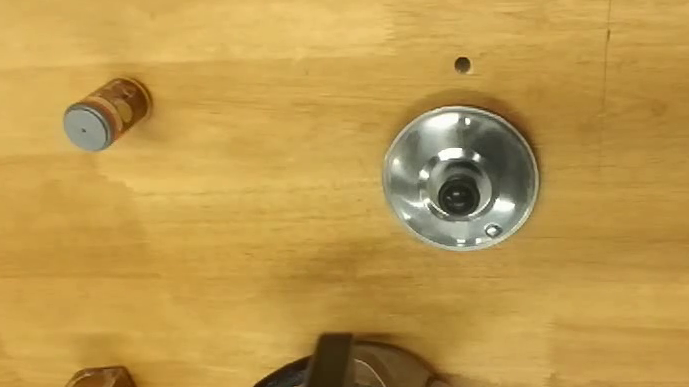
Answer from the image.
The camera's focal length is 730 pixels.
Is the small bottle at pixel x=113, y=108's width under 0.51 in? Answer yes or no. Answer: No.
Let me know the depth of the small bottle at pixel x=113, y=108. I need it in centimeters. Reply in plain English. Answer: The distance between the lens and the small bottle at pixel x=113, y=108 is 41.6 cm.
